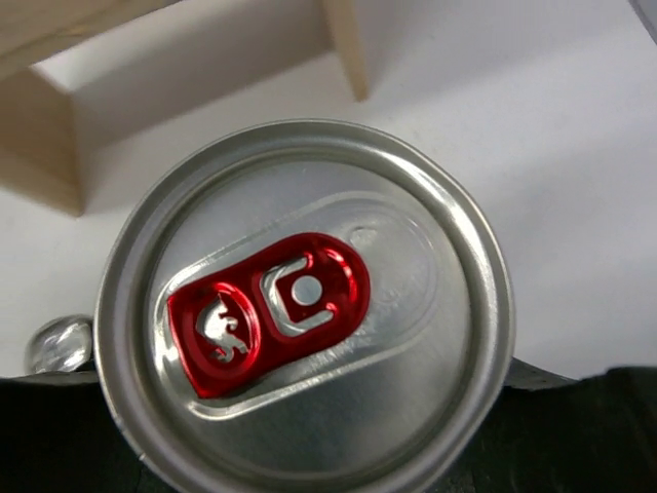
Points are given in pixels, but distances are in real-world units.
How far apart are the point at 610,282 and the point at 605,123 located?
0.555 ft

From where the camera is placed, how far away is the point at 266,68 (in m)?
0.513

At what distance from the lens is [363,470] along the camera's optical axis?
7.3 centimetres

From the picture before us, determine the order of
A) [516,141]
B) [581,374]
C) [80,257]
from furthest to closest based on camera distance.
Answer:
[80,257]
[516,141]
[581,374]

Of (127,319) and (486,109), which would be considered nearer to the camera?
(127,319)

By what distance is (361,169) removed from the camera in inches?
3.69

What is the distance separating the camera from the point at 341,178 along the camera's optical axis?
0.306ft

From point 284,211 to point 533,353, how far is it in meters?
0.353

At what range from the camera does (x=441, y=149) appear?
0.440 metres

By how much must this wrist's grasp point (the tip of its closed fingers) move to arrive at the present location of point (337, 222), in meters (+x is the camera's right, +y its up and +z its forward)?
(0.005, 0.023, -0.059)

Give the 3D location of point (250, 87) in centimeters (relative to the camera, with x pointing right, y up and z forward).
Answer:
(-10.9, 19.8, 50.9)

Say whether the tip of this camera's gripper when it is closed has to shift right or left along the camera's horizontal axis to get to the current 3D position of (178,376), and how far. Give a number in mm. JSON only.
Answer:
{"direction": "left", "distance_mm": 26}

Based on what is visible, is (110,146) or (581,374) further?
(110,146)

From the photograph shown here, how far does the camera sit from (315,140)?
94 mm

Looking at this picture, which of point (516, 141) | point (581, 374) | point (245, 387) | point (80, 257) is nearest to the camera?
point (245, 387)

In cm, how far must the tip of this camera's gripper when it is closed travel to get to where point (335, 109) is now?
37.4

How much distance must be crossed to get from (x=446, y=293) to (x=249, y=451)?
49mm

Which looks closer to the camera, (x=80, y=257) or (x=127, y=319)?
(x=127, y=319)

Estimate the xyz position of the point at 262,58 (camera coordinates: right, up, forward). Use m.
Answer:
(-0.096, 0.240, 0.518)

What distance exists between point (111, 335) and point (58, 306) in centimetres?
49.1

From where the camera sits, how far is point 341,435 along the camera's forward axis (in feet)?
0.246

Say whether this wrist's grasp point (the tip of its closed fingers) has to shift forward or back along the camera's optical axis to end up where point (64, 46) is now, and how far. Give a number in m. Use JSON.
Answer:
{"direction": "forward", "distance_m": 0.154}

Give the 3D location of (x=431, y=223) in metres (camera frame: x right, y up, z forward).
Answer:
(0.021, 0.005, 0.088)

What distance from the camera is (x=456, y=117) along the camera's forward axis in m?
0.448

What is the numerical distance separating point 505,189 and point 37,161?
523mm

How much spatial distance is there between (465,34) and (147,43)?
1.404 ft

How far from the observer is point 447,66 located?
1.536ft
